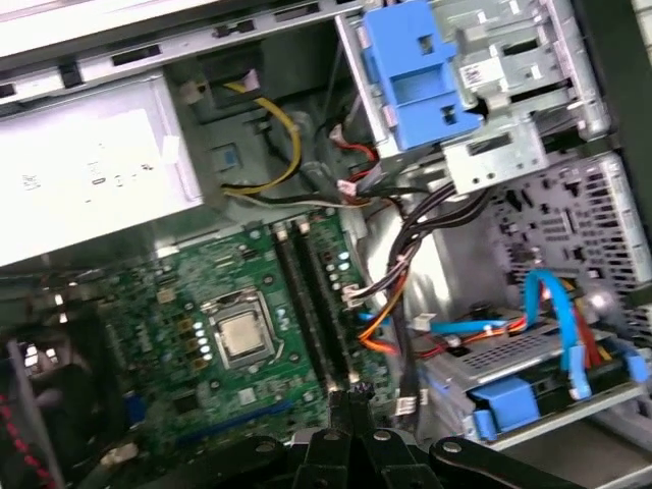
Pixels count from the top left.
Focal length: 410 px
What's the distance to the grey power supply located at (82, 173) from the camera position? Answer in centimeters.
Around 22.4 cm.
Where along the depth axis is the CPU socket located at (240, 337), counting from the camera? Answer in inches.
Around 14.3 in.
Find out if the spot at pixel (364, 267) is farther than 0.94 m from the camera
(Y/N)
N
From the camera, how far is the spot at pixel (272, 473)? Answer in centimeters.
10.2 cm, roughly.
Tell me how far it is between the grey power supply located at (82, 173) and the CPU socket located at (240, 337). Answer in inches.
Just about 7.7 in.
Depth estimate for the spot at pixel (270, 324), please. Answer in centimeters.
Estimated at 36.9 cm.
